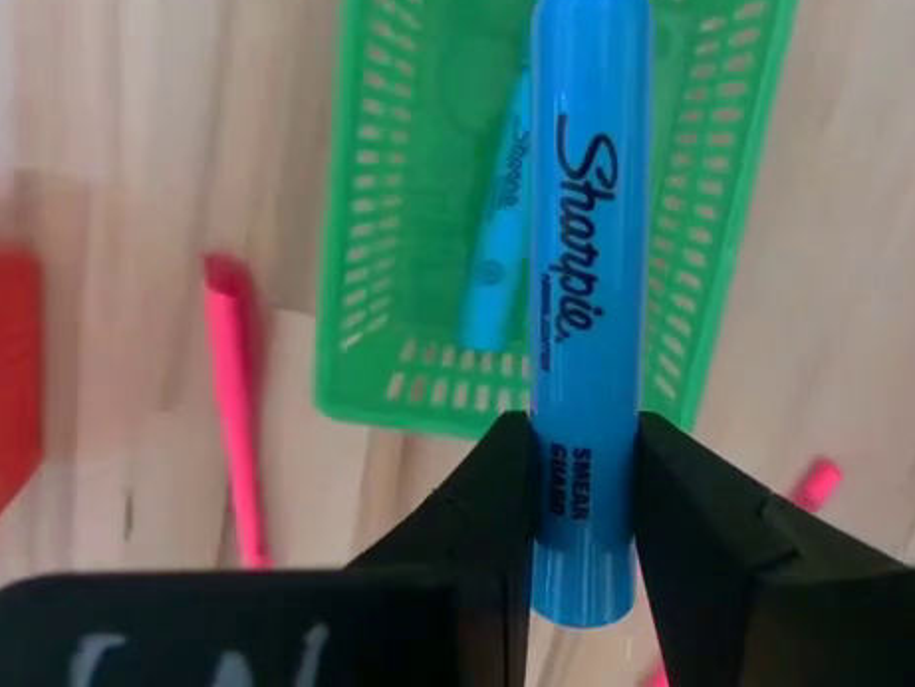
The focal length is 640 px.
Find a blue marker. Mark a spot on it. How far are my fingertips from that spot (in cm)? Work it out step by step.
Where the fingertips would meet: pixel (586, 447), depth ≈ 11.0 cm
Blue marker: pixel (582, 271), depth ≈ 9.2 cm
Forward = object depth − fingertip depth = 9.2 − 11.0 = -1.8 cm
Right of the fingertips ≈ -0.2 cm
Down from the fingertips ≈ -2.8 cm
Total distance = √(forward² + right² + down²) = √((-1.8)² + (-0.2)² + (-2.8)²) = 3.3 cm
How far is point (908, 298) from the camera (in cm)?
24.5
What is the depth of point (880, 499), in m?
0.27
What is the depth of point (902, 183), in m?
0.23
